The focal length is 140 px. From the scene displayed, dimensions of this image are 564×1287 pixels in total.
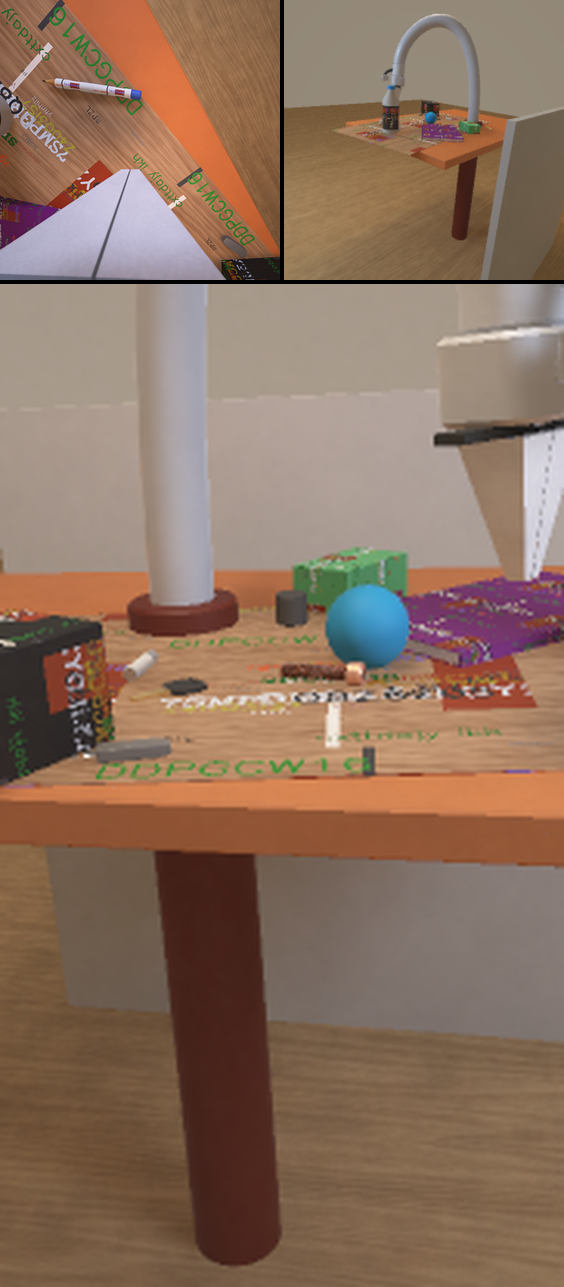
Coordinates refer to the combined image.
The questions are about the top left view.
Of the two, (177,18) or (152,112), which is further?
(177,18)

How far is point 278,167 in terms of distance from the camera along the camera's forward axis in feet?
2.820

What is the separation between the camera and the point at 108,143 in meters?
0.192

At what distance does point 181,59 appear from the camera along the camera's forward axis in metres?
0.752

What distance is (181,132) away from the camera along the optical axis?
0.612ft

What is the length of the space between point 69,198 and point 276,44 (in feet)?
3.677

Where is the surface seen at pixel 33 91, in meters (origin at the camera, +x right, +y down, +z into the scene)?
(-0.137, -0.063, 0.181)

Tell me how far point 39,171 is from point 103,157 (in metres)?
0.098

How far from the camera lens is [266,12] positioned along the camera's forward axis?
0.695 meters

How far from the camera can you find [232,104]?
792 mm

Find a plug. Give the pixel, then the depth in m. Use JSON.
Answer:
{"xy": [234, 246], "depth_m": 0.210}

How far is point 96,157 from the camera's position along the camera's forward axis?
0.646 ft

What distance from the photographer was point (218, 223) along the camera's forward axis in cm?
21.2

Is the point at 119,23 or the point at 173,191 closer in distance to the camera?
the point at 119,23

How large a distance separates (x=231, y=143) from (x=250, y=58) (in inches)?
18.13

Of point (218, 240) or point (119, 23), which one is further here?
point (218, 240)

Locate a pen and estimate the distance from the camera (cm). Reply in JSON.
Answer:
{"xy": [95, 88], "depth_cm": 16.7}

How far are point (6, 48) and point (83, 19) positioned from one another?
0.331 feet

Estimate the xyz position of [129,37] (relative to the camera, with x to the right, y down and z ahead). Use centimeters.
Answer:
(-1.2, -12.1, 16.5)
